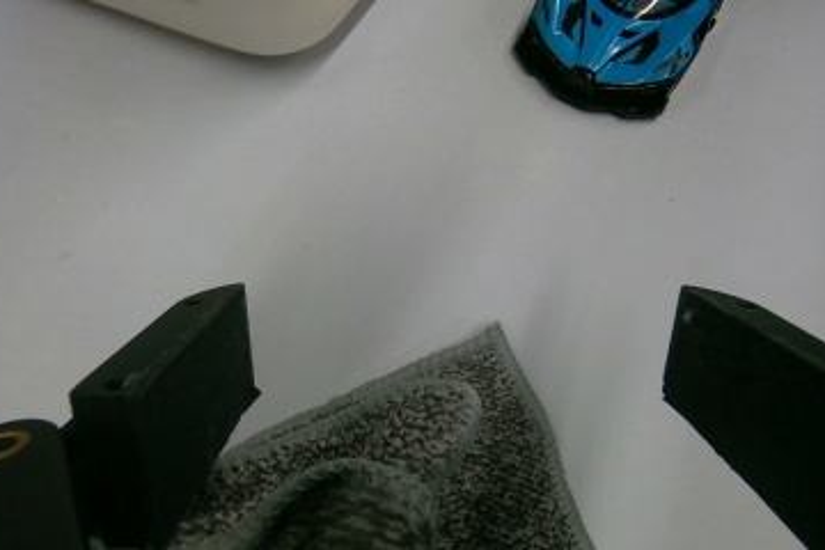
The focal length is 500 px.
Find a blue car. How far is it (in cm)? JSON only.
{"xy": [617, 44], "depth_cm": 19.3}
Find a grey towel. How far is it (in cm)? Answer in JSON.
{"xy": [434, 457], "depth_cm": 10.4}
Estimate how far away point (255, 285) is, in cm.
16.8
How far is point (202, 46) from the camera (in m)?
0.213
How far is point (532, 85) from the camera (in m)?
0.209
